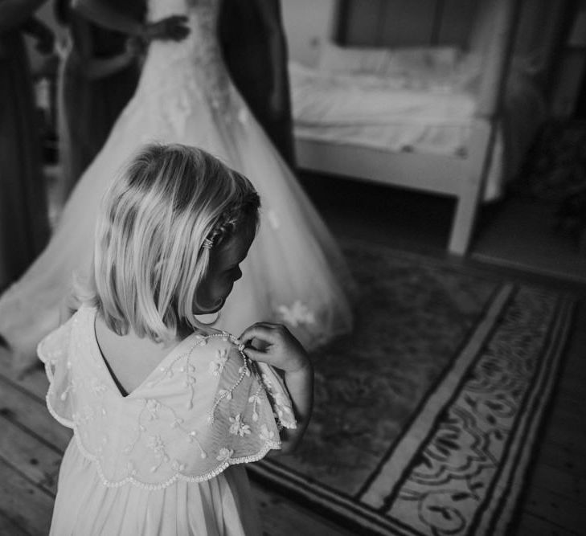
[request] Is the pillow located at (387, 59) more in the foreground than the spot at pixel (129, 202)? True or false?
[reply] false
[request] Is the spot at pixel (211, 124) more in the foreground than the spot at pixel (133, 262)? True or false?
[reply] false
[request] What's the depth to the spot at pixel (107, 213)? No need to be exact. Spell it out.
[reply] six hundred eighty-three millimetres
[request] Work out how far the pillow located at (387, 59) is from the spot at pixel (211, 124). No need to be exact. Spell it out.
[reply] two thousand four hundred three millimetres
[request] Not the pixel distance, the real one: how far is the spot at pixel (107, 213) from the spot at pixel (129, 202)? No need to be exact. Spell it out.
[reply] twenty-six millimetres
